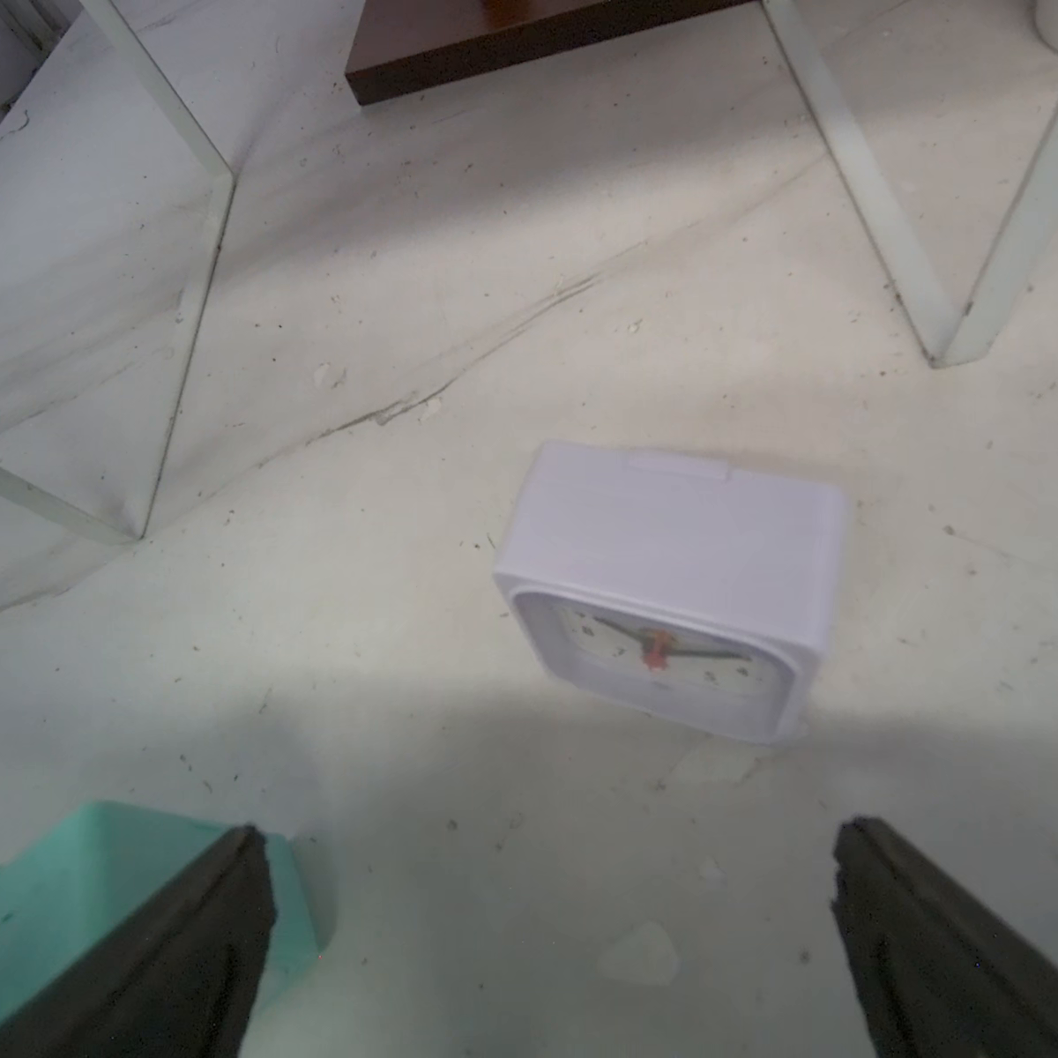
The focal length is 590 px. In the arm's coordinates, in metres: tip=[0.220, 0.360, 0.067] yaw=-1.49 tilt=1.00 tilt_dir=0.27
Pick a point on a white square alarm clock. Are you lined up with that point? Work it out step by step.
White square alarm clock: pixel (666, 567)
Spot straight below the gripper: (614, 860)
Offset right in the picture ≈ 0.022 m
Offset up in the picture ≈ 0.041 m
Picture right, in the arm's axes = (cos(yaw), sin(yaw)) = (cos(-1.49), sin(-1.49)) = (0.081, -0.997)
Picture up, in the arm's axes = (-sin(yaw), cos(yaw)) = (0.997, 0.081)
Move = offset right × picture right + offset up × picture up = 0.022 × (0.081, -0.997) + 0.041 × (0.997, 0.081) = (0.043, -0.019) m
New position = tip + move = (0.220, 0.360) + (0.043, -0.019) = (0.263, 0.341) m
Distance to move = √(0.043² + (-0.019)²) = 0.047 m
Lined up (within 0.02 m)? 0.047 ≥ 0.02, so no
